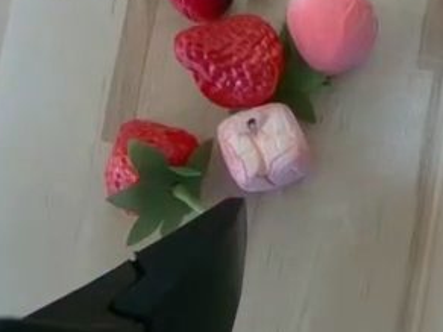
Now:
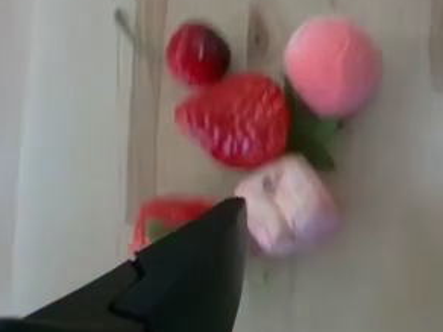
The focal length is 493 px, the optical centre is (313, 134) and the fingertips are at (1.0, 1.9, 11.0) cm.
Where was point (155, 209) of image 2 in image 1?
[137, 132]
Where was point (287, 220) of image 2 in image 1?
[265, 162]
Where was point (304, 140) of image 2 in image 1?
[291, 90]
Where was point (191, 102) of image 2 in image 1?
[191, 34]
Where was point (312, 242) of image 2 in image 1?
[283, 185]
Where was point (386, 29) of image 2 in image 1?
out of view
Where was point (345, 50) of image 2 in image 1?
[348, 12]
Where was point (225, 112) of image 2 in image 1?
[223, 50]
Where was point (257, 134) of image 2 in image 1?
[251, 76]
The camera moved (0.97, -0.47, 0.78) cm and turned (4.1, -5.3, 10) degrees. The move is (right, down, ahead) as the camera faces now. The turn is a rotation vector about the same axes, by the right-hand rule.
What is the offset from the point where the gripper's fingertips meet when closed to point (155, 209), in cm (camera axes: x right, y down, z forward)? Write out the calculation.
In image 1: (137, 132)
Lens distortion: small
With the camera's turn undone = (137, 132) rotated by (-4.1, 5.3, -10) degrees = (191, 193)
Shift in x = 191 - 155 = 36 px
Pixels from centre = 191 - 313 = -122 px
Depth = (focal length · move right - pixels from centre · move ahead) / shift = (493 · 0.97 - (-122) · 0.78) / 36 = (478.21 - (-95.16)) / 36 = 573.37 / 36 = 15.9 cm
Right of the camera = (x - centre x) · depth / focal length = (155 - 313) · 15.9 / 493 = -5.1 cm
Down from the camera = (y - centre y) · depth / focal length = (209 - 134) · 15.9 / 493 = 2.4 cm
Offset = (right, down, depth) - fingertips = (-5.1, 2.4, 15.9) - (1.0, 1.9, 11.0) = (-6.1, 0.5, 4.9) cm
Between the fingers? no
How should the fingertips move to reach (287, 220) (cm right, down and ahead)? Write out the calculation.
In image 1: (265, 162)
Lens distortion: small
With the camera's turn undone = (265, 162) rotated by (-4.1, 5.3, -10) degrees = (319, 201)
Shift in x = 319 - 287 = 32 px
Pixels from centre = 319 - 313 = 6 px
Depth = (focal length · move right - pixels from centre · move ahead) / shift = (493 · 0.97 - 6 · 0.78) / 32 = (478.21 - 4.68) / 32 = 473.53 / 32 = 14.8 cm
Right of the camera = (x - centre x) · depth / focal length = (287 - 313) · 14.8 / 493 = -0.8 cm
Down from the camera = (y - centre y) · depth / focal length = (220 - 134) · 14.8 / 493 = 2.6 cm
Offset = (right, down, depth) - fingertips = (-0.8, 2.6, 14.8) - (1.0, 1.9, 11.0) = (-1.8, 0.7, 3.8) cm
Between the fingers? no
